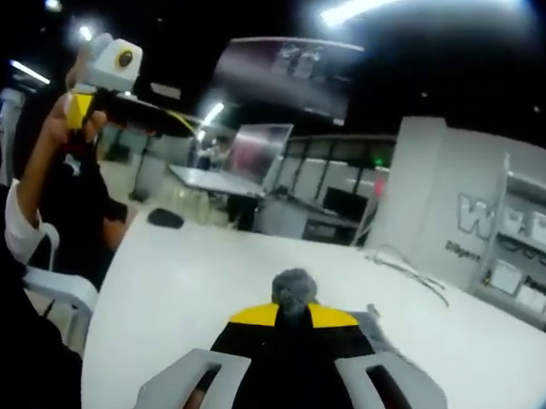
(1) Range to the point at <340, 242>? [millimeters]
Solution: Maybe 2706 mm.
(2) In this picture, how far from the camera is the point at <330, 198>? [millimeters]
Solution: Roughly 3794 mm.
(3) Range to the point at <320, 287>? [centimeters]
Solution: Estimated at 40.5 cm.
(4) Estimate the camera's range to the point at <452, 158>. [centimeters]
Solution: I'd say 190.2 cm.
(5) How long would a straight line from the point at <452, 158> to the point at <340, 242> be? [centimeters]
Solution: ~205.0 cm
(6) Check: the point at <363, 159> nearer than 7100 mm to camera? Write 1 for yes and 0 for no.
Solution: 1
